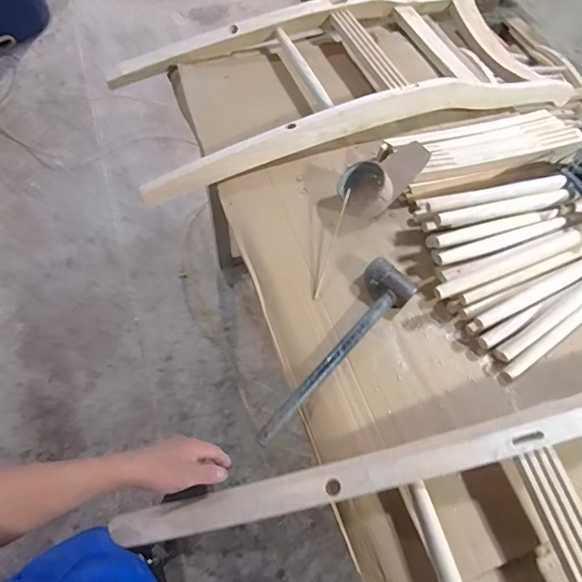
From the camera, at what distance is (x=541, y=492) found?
20.20 inches

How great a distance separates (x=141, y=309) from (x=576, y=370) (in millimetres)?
1294

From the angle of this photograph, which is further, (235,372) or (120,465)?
(235,372)

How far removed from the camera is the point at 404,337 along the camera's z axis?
64.5 centimetres

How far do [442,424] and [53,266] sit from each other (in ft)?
4.862

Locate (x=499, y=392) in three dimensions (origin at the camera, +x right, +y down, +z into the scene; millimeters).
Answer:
(299, 146, 616)

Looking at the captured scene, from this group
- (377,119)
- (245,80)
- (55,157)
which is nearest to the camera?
(377,119)

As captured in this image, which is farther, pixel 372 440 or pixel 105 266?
pixel 105 266

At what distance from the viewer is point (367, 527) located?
0.530m

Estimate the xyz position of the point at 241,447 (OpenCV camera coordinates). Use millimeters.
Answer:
(-155, 484, 1304)

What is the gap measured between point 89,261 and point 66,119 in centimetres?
77.5

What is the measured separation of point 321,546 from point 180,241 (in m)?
1.127

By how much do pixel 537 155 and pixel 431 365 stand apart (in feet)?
1.539

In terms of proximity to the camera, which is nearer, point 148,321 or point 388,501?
point 388,501

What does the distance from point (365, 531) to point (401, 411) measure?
0.515ft

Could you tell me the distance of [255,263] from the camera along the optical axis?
691 mm

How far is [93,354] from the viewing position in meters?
1.409

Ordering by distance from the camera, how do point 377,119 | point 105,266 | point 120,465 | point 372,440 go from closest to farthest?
point 120,465 < point 372,440 < point 377,119 < point 105,266

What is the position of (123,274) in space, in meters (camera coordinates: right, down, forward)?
(-0.621, -0.062, 1.555)

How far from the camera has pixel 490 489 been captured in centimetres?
56.1

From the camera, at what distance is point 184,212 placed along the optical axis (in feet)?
5.388

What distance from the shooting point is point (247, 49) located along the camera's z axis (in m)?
0.952

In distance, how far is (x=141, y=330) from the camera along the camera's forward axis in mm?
1468
